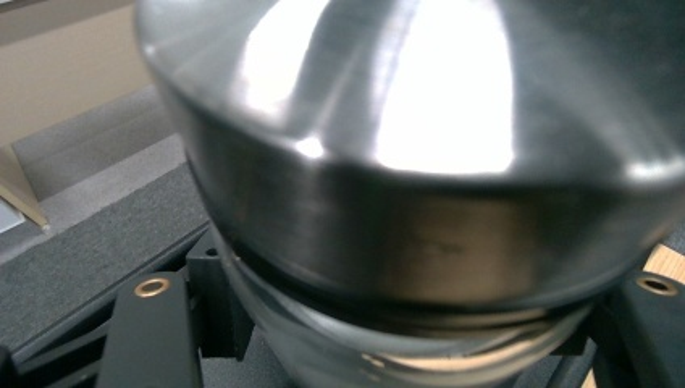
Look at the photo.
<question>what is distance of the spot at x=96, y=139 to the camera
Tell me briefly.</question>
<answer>1.70 metres or so.</answer>
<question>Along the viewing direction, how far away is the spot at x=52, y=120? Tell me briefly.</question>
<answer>Somewhere near 1.35 metres.</answer>
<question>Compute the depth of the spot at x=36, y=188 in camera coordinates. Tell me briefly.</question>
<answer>It's 1.50 metres away.</answer>
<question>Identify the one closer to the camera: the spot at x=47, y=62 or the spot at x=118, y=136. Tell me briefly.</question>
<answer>The spot at x=47, y=62 is nearer the lens.</answer>
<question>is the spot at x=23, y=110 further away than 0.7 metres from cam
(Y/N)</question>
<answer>Y</answer>
